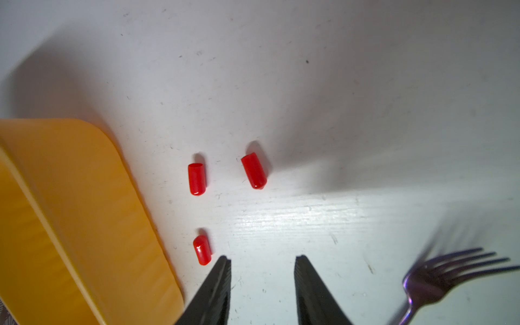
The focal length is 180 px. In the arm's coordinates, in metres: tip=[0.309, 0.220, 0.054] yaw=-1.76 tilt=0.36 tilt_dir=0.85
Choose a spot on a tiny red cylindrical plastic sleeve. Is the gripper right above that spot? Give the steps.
Tiny red cylindrical plastic sleeve: at (252, 164)
Going straight down, the gripper lands at: (279, 216)
Error right in the picture ≈ -0.019 m
Error up in the picture ≈ 0.038 m
Picture right, in the arm's axes = (cos(yaw), sin(yaw)) = (cos(-1.76), sin(-1.76)) = (-0.188, -0.982)
Picture up, in the arm's axes = (-sin(yaw), cos(yaw)) = (0.982, -0.188)
Move = error right × picture right + error up × picture up = -0.019 × (-0.188, -0.982) + 0.038 × (0.982, -0.188) = (0.041, 0.012) m
New position = tip + move = (0.309, 0.220) + (0.041, 0.012) = (0.350, 0.232) m
Distance to move = √(0.041² + 0.012²) = 0.043 m
Lined up (within 0.02 m)? 0.043 ≥ 0.02, so no
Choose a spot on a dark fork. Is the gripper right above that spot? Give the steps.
Dark fork: at (430, 280)
Going straight down, the gripper lands at: (279, 216)
Error right in the picture ≈ 0.098 m
Error up in the picture ≈ -0.023 m
Picture right, in the arm's axes = (cos(yaw), sin(yaw)) = (cos(-1.76), sin(-1.76)) = (-0.188, -0.982)
Picture up, in the arm's axes = (-sin(yaw), cos(yaw)) = (0.982, -0.188)
Move = error right × picture right + error up × picture up = 0.098 × (-0.188, -0.982) + (-0.023) × (0.982, -0.188) = (-0.041, -0.092) m
New position = tip + move = (0.309, 0.220) + (-0.041, -0.092) = (0.268, 0.128) m
Distance to move = √((-0.041)² + (-0.092)²) = 0.101 m
Lined up (within 0.02 m)? 0.101 ≥ 0.02, so no
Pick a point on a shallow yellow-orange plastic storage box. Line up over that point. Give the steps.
Shallow yellow-orange plastic storage box: at (85, 270)
Going straight down, the gripper lands at: (279, 216)
Error right in the picture ≈ -0.112 m
Error up in the picture ≈ -0.021 m
Picture right, in the arm's axes = (cos(yaw), sin(yaw)) = (cos(-1.76), sin(-1.76)) = (-0.188, -0.982)
Picture up, in the arm's axes = (-sin(yaw), cos(yaw)) = (0.982, -0.188)
Move = error right × picture right + error up × picture up = -0.112 × (-0.188, -0.982) + (-0.021) × (0.982, -0.188) = (0.000, 0.114) m
New position = tip + move = (0.309, 0.220) + (0.000, 0.114) = (0.309, 0.334) m
Distance to move = √(0.000² + 0.114²) = 0.114 m
Lined up to begin with (within 0.02 m)? 0.114 ≥ 0.02, so no
